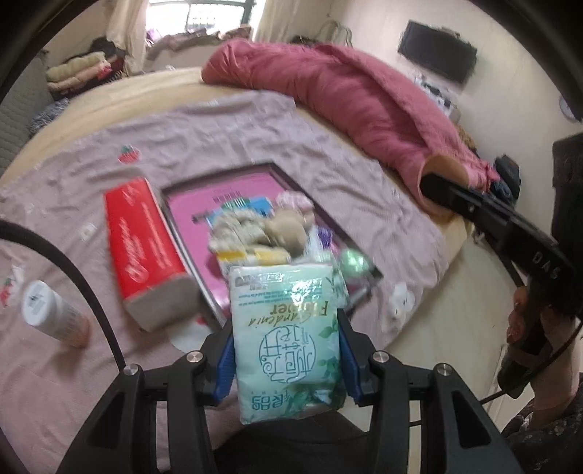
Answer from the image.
I want to know how far the surface at (249,417) is from the surface at (194,282).

15.5 centimeters.

Guess how far the surface at (452,277) is from the lens.

112.2 centimeters.

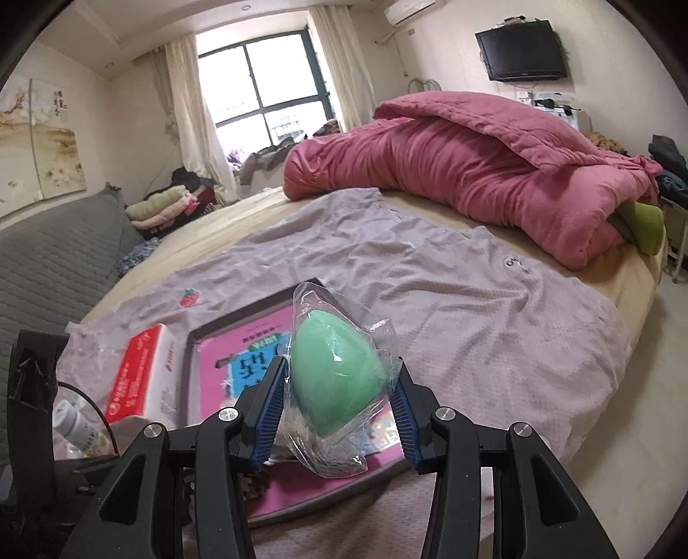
I want to know how far the surface at (527,264) is from the surface at (413,291).

18.8 centimeters.

Guess how far the surface at (413,291) is from the lens.

35.8 centimeters.

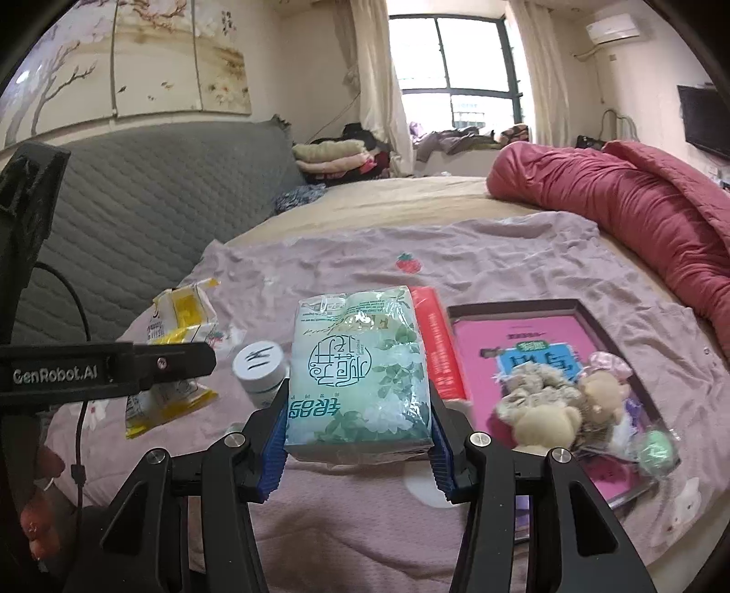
I want to know how far the surface at (395,184) is from the surface at (310,320).

158.0 centimeters.

Guess how far the surface at (395,184) is from the lens.

150.2 centimeters.

